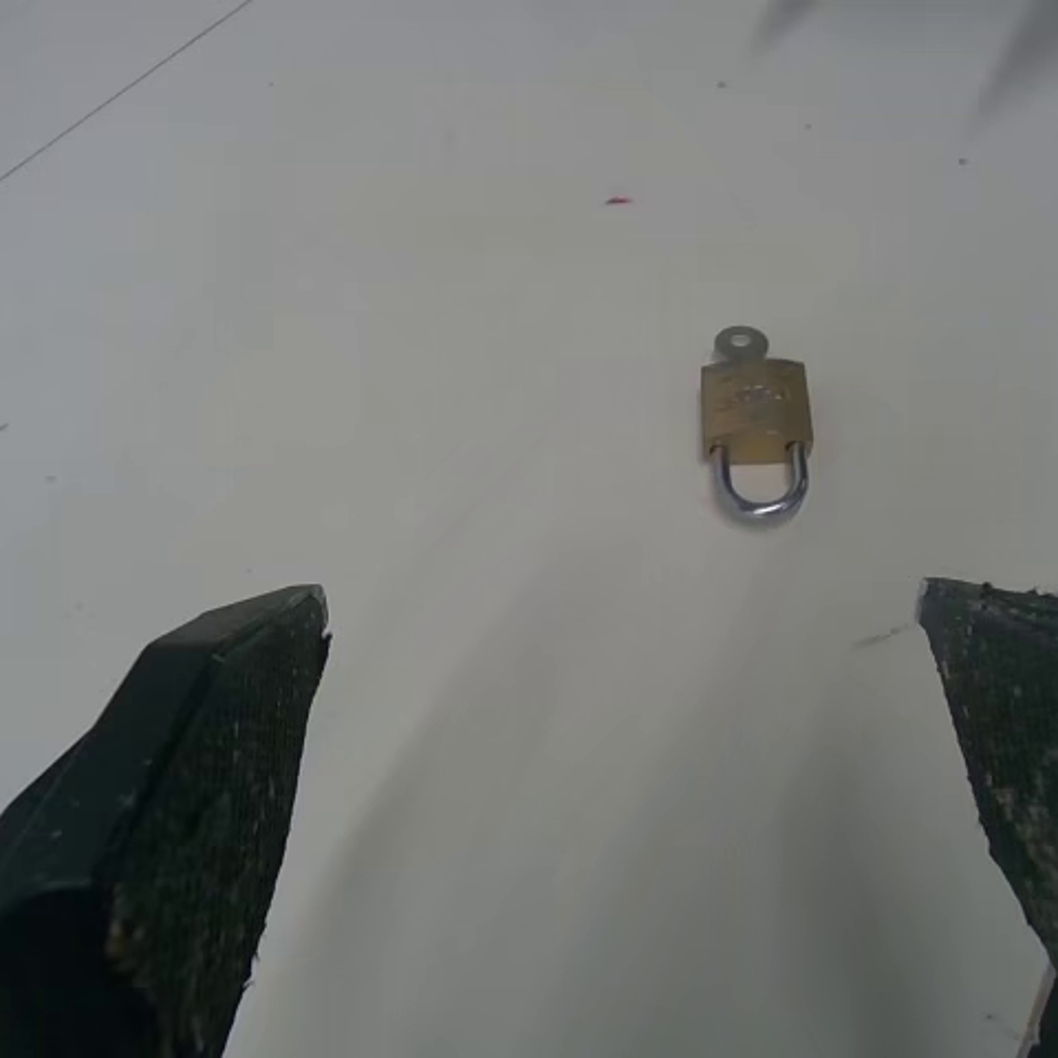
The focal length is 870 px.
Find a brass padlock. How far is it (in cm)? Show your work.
Location: (754, 395)
Edge pixels: (702, 423), (810, 423)
Size in the image = 810 - 702 = 108 px
True size ≈ 2.3 cm
Distance from the camera = focal length × true size / size in the image = 870 × 2.3 / 108 = 18.5 cm
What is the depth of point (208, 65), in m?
0.321
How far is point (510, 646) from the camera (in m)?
0.171
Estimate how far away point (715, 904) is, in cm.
13.8
